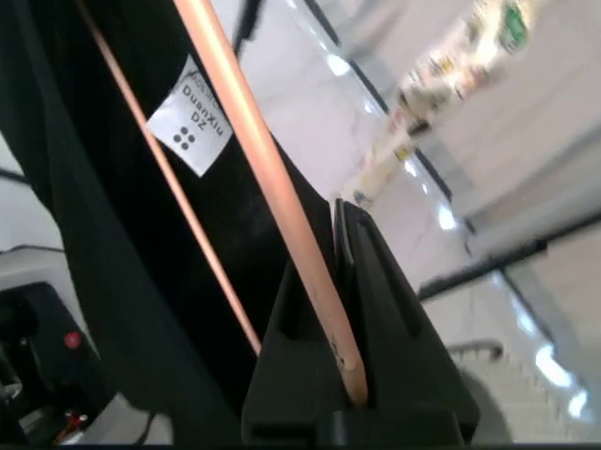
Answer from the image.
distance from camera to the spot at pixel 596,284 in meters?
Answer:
Maybe 1.28 m.
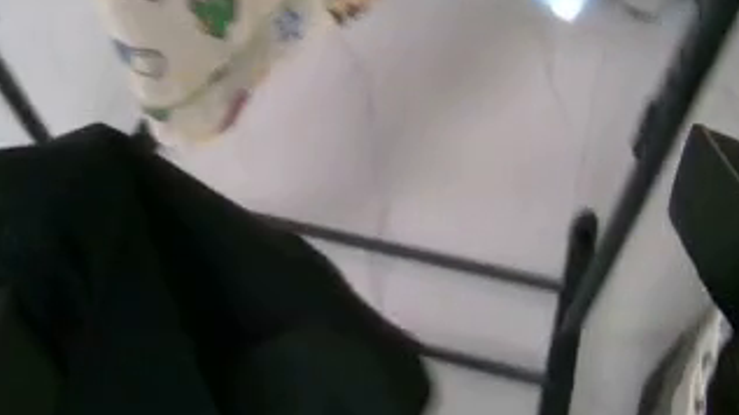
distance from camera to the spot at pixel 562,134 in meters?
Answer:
Maybe 1.25 m.
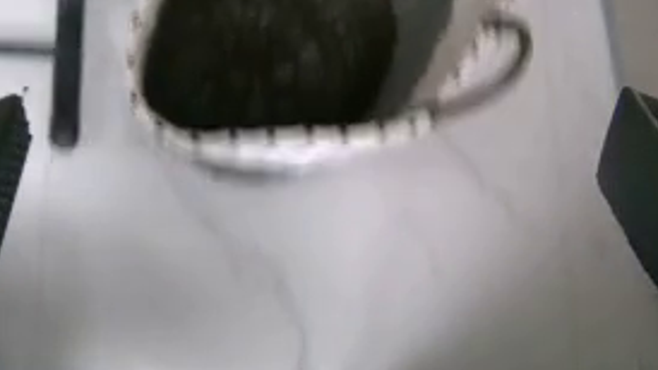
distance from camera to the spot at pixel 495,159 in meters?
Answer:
Maybe 1.27 m.
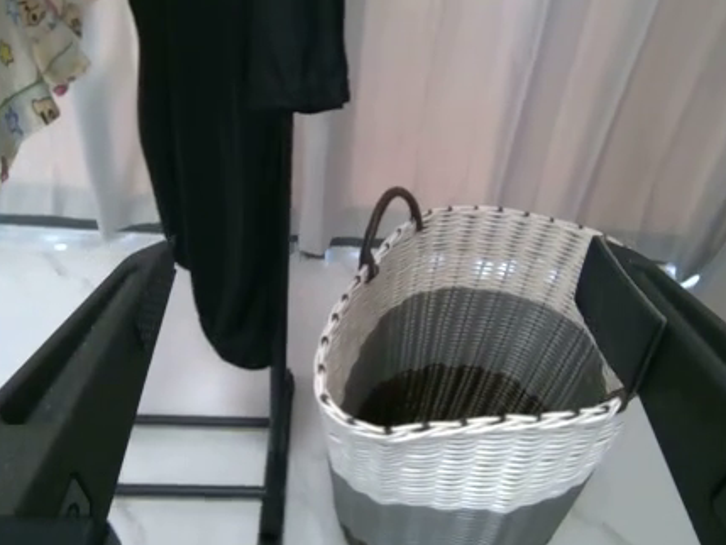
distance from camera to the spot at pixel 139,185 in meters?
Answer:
Maybe 1.42 m.
